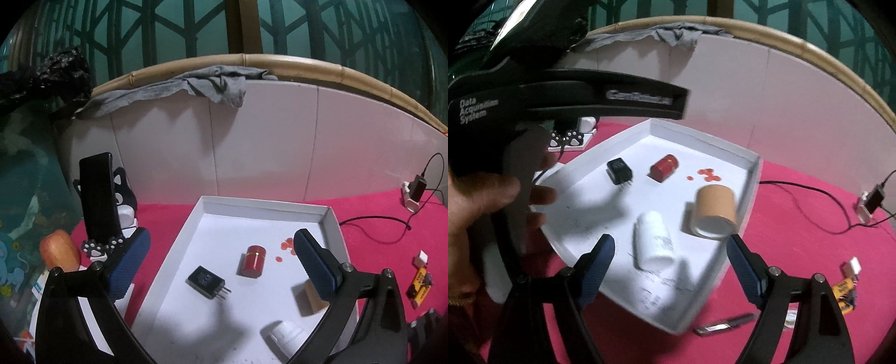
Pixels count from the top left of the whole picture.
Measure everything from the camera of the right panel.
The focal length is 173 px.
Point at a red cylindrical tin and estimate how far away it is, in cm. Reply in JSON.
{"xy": [664, 167], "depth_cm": 25.7}
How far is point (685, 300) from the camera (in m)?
0.147
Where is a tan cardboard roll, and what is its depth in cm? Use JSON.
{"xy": [715, 211], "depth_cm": 17.1}
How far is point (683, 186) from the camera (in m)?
0.266
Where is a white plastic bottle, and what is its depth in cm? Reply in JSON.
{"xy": [653, 242], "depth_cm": 15.5}
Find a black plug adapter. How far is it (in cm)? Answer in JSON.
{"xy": [620, 171], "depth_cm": 25.2}
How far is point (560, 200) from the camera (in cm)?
22.6
